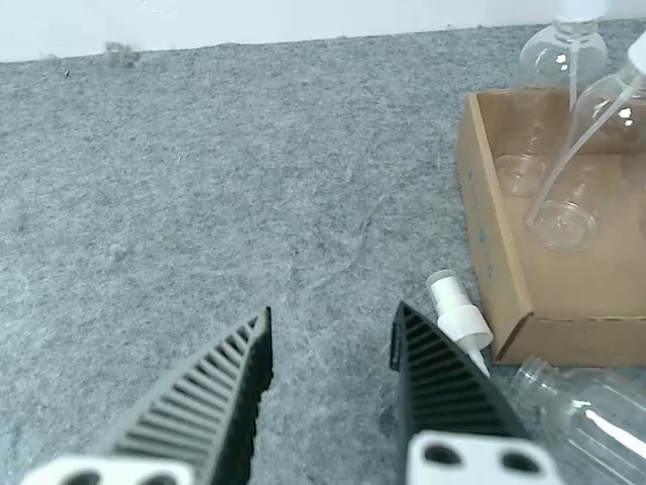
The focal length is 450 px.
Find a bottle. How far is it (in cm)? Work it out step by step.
Location: (593, 409)
Endpoints: (574, 459), (589, 369)
Size in pixels = sqrt((589 - 574)**2 + (459 - 369)**2) = 91 px
Actual size ~ 4.4 cm
Depth = focal length * actual size / size in pixels = 450 * 4.4 / 91 = 21.8 cm
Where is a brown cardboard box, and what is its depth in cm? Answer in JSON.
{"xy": [559, 307], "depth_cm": 24.4}
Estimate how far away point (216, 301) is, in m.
0.260
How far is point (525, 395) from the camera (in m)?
0.216
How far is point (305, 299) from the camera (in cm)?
25.7
